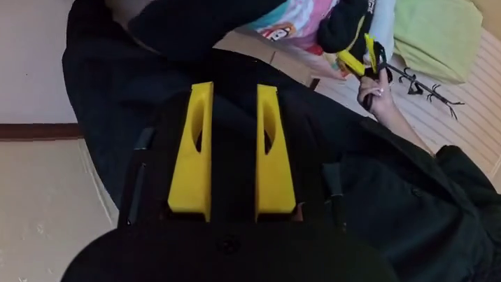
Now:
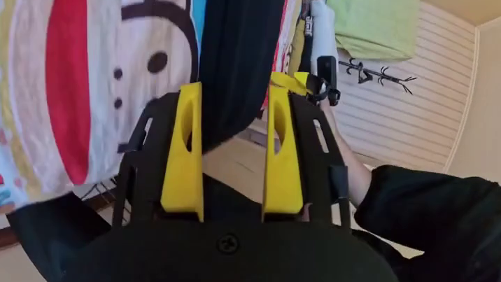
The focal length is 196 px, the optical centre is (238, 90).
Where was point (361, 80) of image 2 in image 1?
[411, 92]
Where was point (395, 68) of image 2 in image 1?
[446, 90]
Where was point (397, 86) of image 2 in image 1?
[445, 108]
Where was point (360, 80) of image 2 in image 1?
[410, 92]
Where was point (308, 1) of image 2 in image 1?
out of view
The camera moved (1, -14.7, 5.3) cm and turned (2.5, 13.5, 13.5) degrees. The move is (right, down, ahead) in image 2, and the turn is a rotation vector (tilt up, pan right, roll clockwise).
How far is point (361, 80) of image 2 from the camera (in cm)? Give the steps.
Same point in image 1: (411, 92)
Lens distortion: too large to triangulate
Depth ≈ 165.2 cm
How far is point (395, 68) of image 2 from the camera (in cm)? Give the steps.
Same point in image 1: (446, 90)
Lens distortion: too large to triangulate
Depth ≈ 156.0 cm
